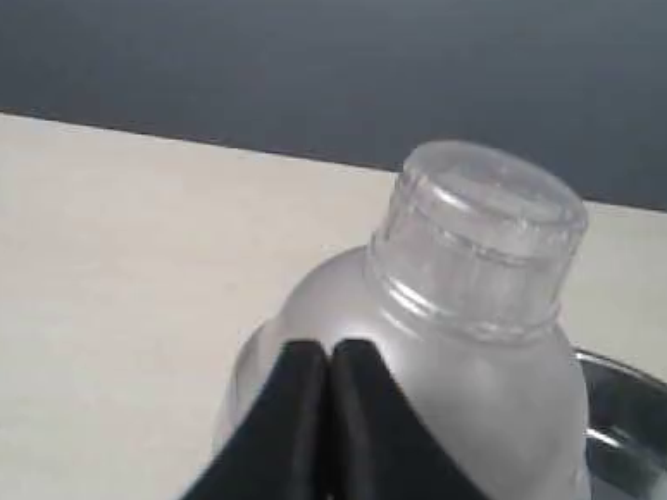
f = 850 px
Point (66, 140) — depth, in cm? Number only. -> 63.7
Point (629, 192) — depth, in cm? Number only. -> 118.5
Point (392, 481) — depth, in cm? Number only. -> 8.3
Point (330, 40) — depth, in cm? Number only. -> 98.3
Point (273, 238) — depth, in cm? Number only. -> 59.4
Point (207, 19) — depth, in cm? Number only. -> 94.2
